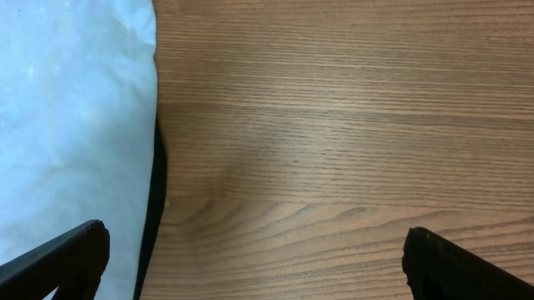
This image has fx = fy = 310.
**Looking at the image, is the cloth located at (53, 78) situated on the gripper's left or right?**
The side of the gripper that the cloth located at (53, 78) is on is the left.

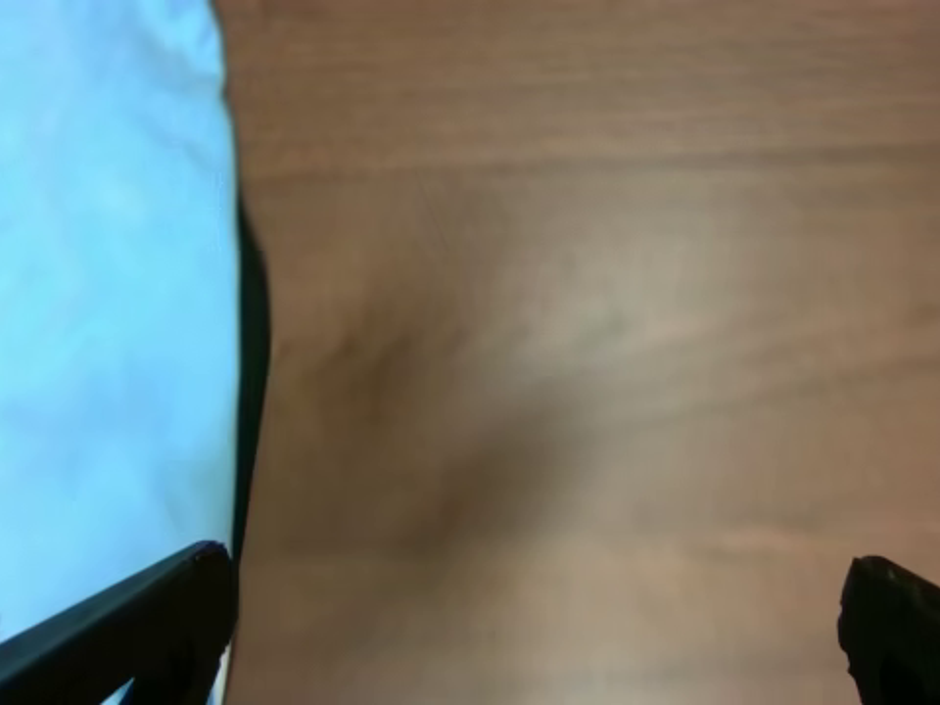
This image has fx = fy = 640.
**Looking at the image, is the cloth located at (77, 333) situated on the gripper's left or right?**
The side of the gripper that the cloth located at (77, 333) is on is the left.

